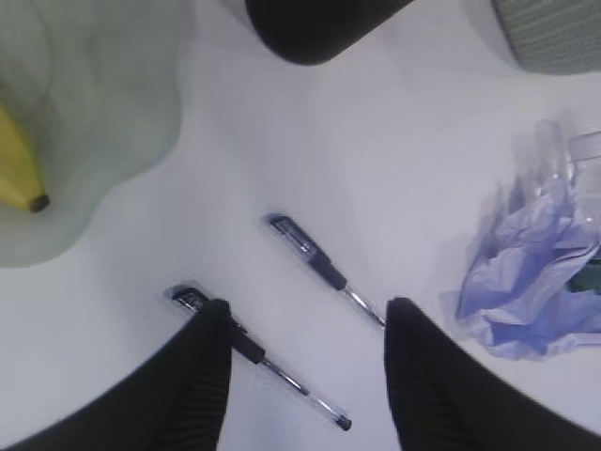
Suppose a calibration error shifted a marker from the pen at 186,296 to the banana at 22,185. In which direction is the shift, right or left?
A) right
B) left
B
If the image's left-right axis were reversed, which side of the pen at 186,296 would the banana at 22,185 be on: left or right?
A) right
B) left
A
